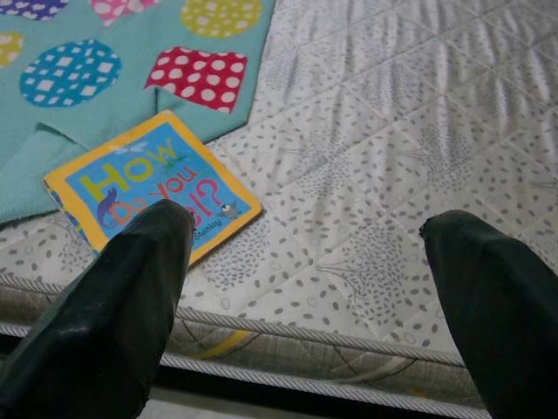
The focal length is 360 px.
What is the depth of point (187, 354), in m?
0.352
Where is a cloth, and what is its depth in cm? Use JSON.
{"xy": [85, 67], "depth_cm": 49.5}
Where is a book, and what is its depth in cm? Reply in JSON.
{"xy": [158, 161], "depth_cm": 40.6}
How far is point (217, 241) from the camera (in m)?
0.364
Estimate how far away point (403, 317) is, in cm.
33.5
